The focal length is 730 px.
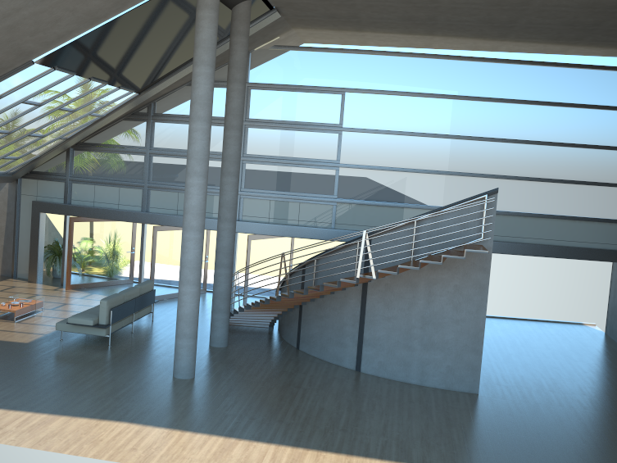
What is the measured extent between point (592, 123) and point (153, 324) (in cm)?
1164

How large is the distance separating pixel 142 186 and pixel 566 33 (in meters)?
10.8

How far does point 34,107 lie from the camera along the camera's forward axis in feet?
48.3

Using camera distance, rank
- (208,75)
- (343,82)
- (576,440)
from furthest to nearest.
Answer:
(343,82), (208,75), (576,440)

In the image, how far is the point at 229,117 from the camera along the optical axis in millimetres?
14277

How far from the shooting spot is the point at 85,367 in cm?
1252

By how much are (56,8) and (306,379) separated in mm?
7445

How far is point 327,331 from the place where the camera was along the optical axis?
46.9 feet

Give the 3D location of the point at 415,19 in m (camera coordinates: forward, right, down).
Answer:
(15.87, 2.31, -4.61)

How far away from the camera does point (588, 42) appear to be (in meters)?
17.3

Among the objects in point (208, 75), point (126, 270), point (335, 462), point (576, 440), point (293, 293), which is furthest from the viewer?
point (126, 270)

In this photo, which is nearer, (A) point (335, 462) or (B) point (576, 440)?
(A) point (335, 462)

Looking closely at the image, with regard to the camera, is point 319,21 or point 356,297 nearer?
point 356,297

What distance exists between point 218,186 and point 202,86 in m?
6.74

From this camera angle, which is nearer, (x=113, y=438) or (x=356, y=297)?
(x=113, y=438)

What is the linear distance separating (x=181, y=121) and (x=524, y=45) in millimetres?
8785

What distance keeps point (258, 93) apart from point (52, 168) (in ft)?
20.6

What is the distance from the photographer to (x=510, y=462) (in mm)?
10027

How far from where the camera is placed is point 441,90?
1802cm

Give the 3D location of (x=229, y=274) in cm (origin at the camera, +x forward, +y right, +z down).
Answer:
(1459, -160, 86)

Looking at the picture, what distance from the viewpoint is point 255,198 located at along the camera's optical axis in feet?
60.4

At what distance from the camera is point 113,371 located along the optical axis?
40.8 ft

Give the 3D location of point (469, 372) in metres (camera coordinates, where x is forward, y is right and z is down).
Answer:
(13.03, 2.82, 2.48)
